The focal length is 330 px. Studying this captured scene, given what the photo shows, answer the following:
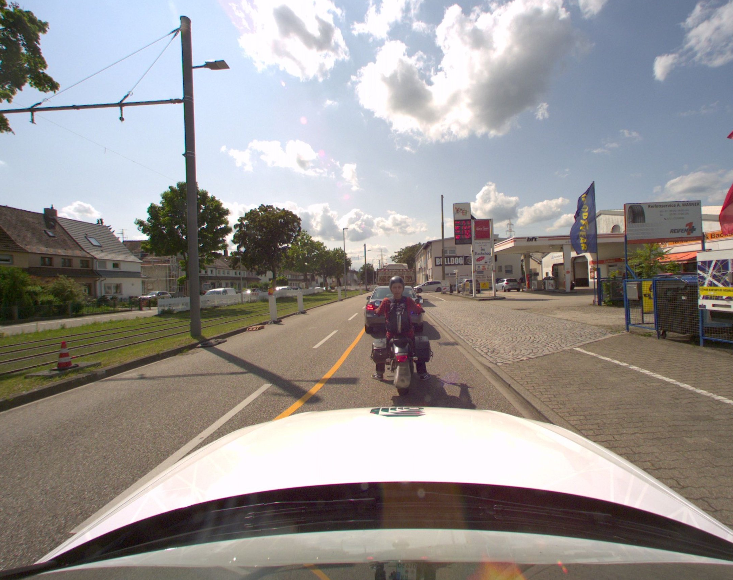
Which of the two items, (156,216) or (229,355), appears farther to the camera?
(156,216)

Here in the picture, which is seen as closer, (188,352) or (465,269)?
(188,352)

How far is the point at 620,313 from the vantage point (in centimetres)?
1195

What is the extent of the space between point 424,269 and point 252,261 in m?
34.2

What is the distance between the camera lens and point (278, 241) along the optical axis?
3966 cm

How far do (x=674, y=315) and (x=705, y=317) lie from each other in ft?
2.39

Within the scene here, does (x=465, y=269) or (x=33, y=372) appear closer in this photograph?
(x=33, y=372)

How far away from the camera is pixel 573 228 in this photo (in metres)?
15.5

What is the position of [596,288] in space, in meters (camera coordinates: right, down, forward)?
(11.46, -0.08, 15.36)

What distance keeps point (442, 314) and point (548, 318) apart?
183 inches

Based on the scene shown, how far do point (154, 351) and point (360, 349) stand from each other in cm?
521

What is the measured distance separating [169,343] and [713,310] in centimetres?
1267

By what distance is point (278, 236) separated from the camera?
4159 cm

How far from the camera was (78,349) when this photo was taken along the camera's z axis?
400 inches

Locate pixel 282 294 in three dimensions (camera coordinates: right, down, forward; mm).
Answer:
(-10793, 496, 44163)

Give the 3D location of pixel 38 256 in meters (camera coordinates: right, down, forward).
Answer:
(-30.63, -3.14, 33.48)

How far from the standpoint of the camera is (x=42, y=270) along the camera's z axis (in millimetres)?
33672

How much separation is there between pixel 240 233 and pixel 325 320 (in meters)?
30.5

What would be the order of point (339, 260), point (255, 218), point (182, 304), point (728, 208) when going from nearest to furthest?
point (728, 208) → point (182, 304) → point (255, 218) → point (339, 260)

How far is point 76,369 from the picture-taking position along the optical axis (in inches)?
264

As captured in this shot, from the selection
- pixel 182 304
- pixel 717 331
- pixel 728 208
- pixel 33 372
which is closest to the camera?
pixel 717 331

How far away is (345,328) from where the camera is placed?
11526 mm

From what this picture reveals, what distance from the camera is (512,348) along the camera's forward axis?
22.9ft
